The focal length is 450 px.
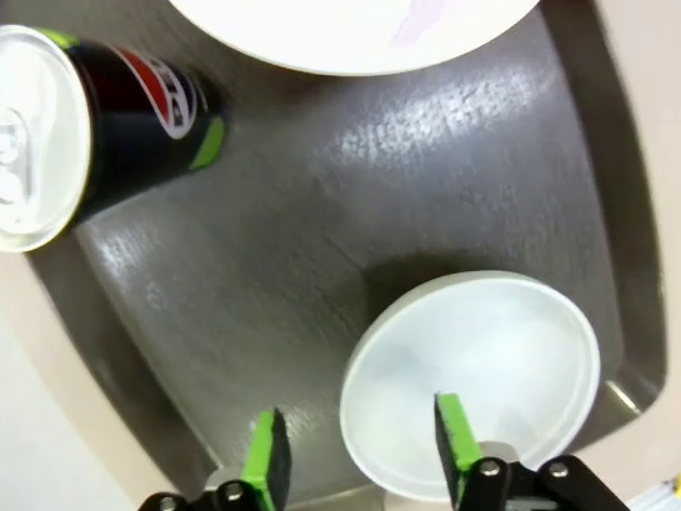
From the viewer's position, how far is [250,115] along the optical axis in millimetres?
192

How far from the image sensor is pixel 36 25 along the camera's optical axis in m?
0.165

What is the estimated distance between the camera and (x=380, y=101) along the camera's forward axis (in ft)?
0.642

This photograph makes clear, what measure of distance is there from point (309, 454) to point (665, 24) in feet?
1.072

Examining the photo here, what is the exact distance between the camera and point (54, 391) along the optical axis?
0.740ft

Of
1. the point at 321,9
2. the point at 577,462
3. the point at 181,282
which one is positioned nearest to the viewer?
the point at 577,462

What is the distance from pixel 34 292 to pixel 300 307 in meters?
0.147

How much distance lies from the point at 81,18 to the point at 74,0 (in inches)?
0.43

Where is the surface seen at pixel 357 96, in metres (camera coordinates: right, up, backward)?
(0.008, 0.071, -0.194)

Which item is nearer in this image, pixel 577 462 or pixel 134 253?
pixel 577 462

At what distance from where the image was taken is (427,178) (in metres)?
0.209

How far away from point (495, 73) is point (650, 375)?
21.1cm

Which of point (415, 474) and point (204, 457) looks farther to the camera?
point (204, 457)

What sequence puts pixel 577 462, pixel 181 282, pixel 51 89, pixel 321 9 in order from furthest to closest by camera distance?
1. pixel 181 282
2. pixel 321 9
3. pixel 577 462
4. pixel 51 89

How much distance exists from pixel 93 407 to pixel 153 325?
0.248 feet

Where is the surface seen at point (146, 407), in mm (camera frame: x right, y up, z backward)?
(-101, -80, -214)

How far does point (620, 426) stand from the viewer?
24.5cm

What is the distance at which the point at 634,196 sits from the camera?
209 millimetres

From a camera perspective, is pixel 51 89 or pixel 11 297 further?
pixel 11 297

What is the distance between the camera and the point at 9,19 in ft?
0.528

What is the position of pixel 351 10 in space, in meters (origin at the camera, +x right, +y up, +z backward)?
(0.005, 0.106, -0.177)

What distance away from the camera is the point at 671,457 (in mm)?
275

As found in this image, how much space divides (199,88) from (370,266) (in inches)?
4.52
